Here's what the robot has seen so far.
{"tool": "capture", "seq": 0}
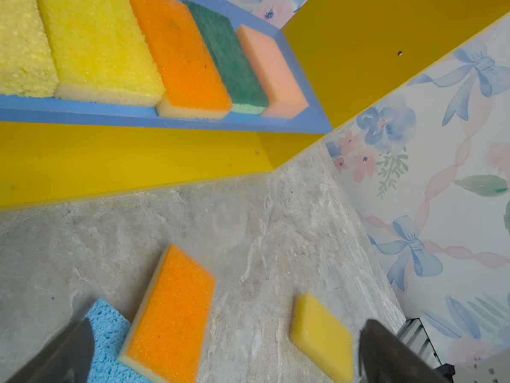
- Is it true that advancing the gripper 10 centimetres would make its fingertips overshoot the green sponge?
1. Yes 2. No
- 2
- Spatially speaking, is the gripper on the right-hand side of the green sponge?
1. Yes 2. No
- 2
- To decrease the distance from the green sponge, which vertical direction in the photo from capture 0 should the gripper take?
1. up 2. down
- 1
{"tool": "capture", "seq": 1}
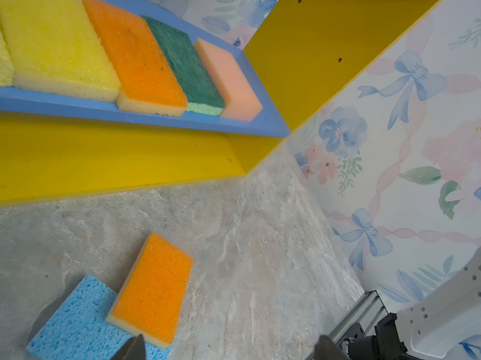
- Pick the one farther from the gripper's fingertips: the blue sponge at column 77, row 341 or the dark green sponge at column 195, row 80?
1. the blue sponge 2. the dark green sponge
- 2
